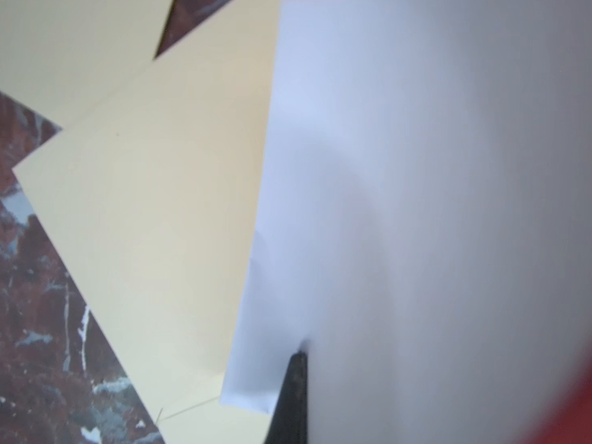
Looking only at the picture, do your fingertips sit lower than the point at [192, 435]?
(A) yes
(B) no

B

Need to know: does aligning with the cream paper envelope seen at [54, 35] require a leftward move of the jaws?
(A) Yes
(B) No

A

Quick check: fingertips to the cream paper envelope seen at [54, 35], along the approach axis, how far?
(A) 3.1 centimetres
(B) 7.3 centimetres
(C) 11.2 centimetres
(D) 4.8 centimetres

D

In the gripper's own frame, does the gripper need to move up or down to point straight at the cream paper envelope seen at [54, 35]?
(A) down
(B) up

B

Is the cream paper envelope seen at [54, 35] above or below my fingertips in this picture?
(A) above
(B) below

A

